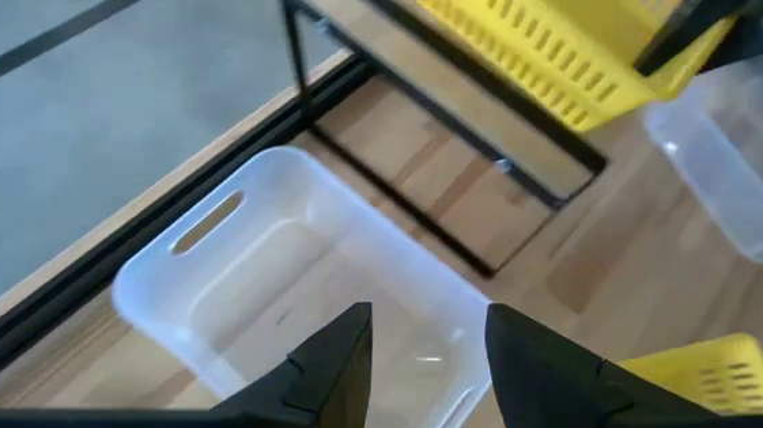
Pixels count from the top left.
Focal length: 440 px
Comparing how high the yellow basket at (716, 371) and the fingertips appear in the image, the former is lower.
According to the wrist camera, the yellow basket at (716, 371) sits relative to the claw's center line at 5 inches down.
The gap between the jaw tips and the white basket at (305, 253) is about 10 inches.
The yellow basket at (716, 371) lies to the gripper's right.
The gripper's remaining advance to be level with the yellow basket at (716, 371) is 7 inches.
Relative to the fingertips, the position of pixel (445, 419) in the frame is lower.
